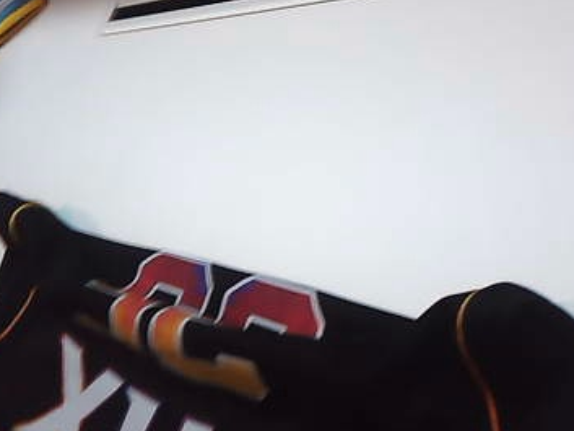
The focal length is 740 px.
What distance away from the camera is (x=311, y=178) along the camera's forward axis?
41.5 centimetres

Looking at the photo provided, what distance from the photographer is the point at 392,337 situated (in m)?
0.303

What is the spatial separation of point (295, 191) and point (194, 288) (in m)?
0.079

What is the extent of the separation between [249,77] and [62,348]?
0.694 ft

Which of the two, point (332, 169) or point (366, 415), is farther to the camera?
point (332, 169)

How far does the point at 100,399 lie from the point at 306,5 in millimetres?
280

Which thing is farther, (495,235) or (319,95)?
(319,95)

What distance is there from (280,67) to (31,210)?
0.192 m

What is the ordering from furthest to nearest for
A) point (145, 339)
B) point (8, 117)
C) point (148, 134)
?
point (8, 117) > point (148, 134) > point (145, 339)

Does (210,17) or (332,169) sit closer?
(332,169)

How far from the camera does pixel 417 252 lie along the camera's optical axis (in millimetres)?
349

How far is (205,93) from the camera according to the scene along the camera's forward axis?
515 mm

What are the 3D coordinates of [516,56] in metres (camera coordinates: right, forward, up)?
(0.114, 0.366, 0.079)

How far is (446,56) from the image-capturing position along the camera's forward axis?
395 mm

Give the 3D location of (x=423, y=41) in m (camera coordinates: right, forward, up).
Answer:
(0.076, 0.410, 0.096)

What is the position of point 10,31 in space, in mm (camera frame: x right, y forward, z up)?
(-283, 767, 188)

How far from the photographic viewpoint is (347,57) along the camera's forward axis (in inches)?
17.44

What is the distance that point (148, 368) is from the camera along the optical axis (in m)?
0.412

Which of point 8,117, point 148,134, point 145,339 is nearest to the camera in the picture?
point 145,339

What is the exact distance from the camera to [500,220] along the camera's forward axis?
331 millimetres

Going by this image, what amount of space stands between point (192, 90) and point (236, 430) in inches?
10.21

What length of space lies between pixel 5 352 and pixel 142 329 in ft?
0.555

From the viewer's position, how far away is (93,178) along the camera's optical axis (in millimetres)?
551
